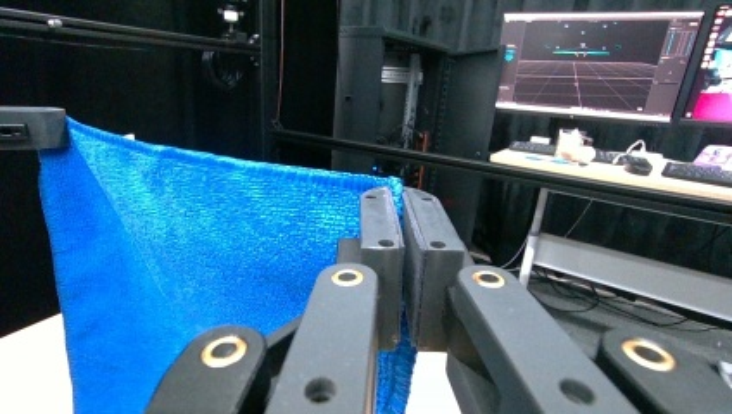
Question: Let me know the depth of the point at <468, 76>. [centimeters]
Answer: approximately 167.9 centimeters

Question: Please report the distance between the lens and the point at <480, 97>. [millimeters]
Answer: approximately 1527 millimeters

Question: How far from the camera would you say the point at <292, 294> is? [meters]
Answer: approximately 0.164 meters

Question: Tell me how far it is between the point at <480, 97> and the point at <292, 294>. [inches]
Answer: approximately 60.3 inches

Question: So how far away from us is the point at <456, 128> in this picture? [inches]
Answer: approximately 70.1 inches

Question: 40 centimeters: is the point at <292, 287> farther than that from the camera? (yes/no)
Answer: no

